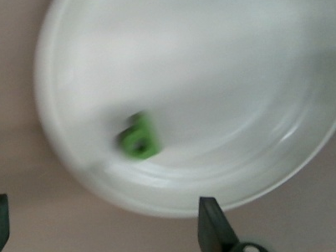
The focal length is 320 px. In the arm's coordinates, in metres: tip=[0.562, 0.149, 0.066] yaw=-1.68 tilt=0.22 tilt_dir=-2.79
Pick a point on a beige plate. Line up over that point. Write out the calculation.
Beige plate: pixel (276, 8)
Where the gripper would land: (102, 147)
Error right in the picture ≈ 0.116 m
Error up in the picture ≈ 0.089 m
Picture right, in the arm's axes = (cos(yaw), sin(yaw)) = (cos(-1.68), sin(-1.68)) = (-0.109, -0.994)
Picture up, in the arm's axes = (-sin(yaw), cos(yaw)) = (0.994, -0.109)
Move = error right × picture right + error up × picture up = 0.116 × (-0.109, -0.994) + 0.089 × (0.994, -0.109) = (0.076, -0.125) m
New position = tip + move = (0.562, 0.149) + (0.076, -0.125) = (0.638, 0.024) m
Distance to move = √(0.076² + (-0.125)²) = 0.146 m
Lined up already (within 0.02 m)? 0.146 ≥ 0.02, so no
